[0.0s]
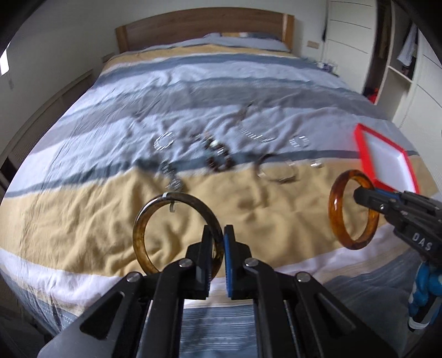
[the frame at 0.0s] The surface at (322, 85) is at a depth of 56 cm.
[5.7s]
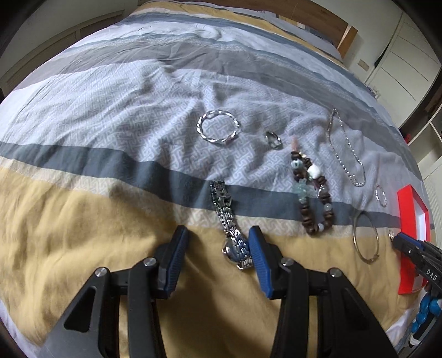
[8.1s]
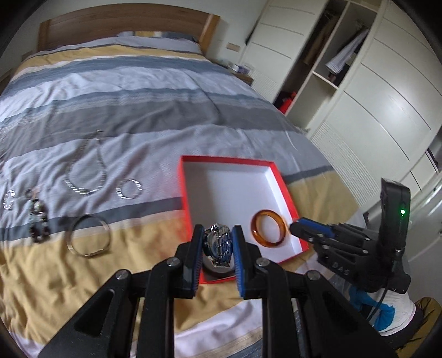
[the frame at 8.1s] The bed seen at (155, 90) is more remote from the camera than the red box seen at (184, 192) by 23 cm.
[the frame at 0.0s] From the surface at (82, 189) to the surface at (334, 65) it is 232 cm.
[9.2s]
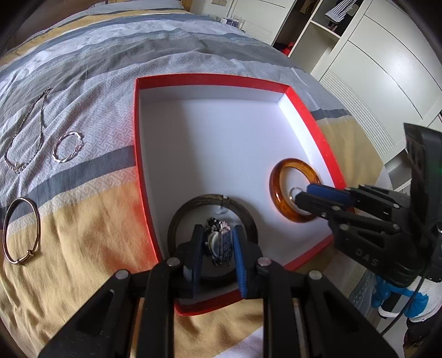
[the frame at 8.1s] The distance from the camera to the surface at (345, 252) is 13 cm.
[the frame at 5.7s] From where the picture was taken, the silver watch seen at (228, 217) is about 12 cm away.
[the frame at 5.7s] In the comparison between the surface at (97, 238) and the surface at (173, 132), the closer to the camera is the surface at (97, 238).
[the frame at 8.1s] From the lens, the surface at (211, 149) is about 37 cm away.
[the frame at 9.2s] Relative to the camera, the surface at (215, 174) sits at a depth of 16 cm.
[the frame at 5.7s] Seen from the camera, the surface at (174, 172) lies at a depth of 12 cm.
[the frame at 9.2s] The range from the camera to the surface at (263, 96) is 21 cm.
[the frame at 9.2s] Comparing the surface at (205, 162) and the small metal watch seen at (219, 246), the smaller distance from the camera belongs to the small metal watch seen at (219, 246).
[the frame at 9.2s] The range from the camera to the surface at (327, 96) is 36 cm.
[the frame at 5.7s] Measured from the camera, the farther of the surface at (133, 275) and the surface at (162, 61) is the surface at (162, 61).
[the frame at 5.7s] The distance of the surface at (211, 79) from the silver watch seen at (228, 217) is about 18 cm.
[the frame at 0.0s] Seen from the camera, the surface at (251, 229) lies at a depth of 20 cm.
